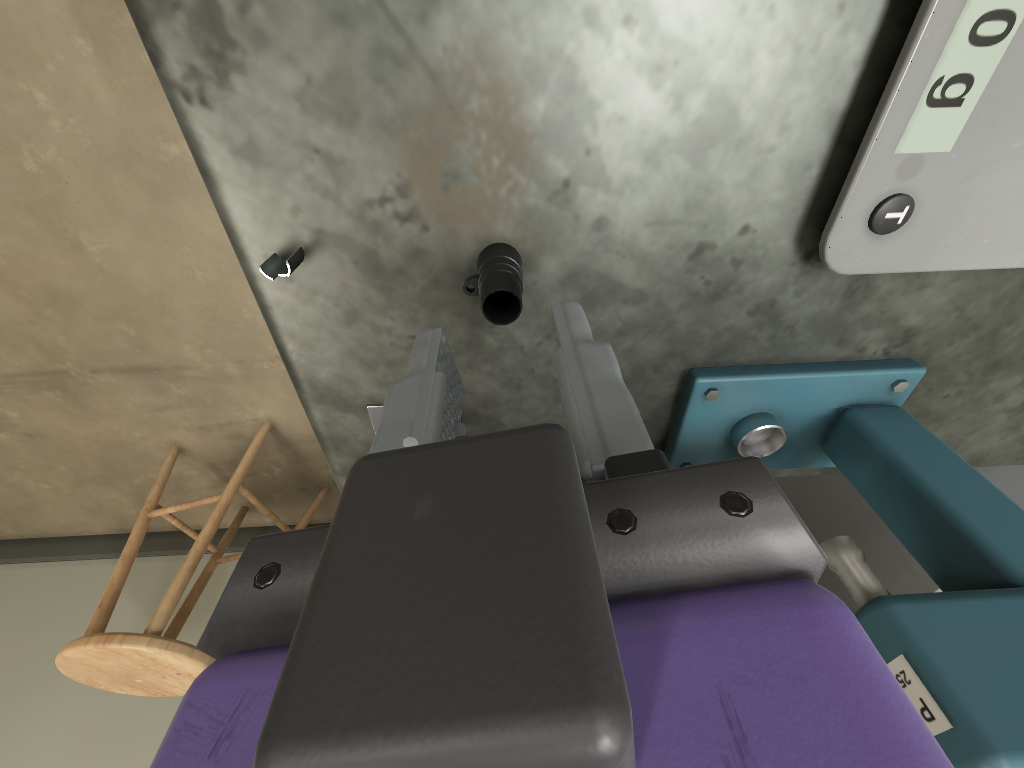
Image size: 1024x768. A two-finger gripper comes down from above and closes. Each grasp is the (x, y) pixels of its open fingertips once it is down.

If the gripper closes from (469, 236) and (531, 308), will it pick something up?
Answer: Yes

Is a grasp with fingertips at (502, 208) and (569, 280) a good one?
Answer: No

